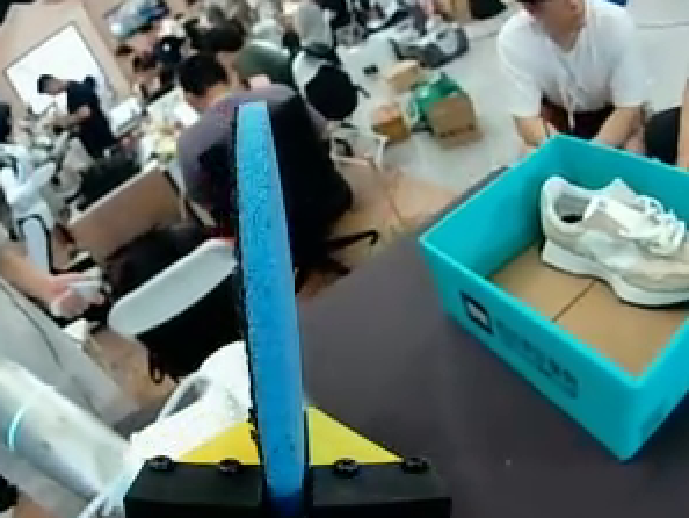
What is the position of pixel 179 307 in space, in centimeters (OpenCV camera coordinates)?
(-45.5, 13.9, 130.3)

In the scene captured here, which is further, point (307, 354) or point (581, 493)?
point (307, 354)

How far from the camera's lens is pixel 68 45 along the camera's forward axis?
5.610 meters

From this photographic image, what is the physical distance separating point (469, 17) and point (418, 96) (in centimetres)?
266.6

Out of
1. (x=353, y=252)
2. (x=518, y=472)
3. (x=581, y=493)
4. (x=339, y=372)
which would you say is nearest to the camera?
(x=581, y=493)

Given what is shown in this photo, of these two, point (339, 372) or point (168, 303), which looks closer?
point (339, 372)

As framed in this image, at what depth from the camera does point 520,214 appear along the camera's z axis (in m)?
0.714

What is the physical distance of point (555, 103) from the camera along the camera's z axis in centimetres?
150.3

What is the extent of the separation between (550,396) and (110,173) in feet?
8.675

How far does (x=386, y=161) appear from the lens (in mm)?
2985

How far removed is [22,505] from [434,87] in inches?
128.56

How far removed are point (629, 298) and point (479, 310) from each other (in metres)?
0.209

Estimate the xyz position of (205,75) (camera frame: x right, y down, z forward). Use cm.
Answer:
(-50.8, -68.1, 167.2)

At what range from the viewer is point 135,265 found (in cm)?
125.5

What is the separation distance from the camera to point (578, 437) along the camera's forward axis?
1.567 ft

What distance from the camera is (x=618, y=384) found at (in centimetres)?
37.2

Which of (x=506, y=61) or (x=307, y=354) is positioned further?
(x=506, y=61)

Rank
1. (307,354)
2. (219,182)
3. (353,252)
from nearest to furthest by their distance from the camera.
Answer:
(307,354) → (219,182) → (353,252)

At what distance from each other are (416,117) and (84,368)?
8.730 feet

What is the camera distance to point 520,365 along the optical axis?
564mm

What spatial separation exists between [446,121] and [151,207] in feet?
5.803

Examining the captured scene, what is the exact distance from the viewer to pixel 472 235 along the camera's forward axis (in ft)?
2.253

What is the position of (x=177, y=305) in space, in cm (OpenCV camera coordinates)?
(-45.8, 13.2, 129.0)
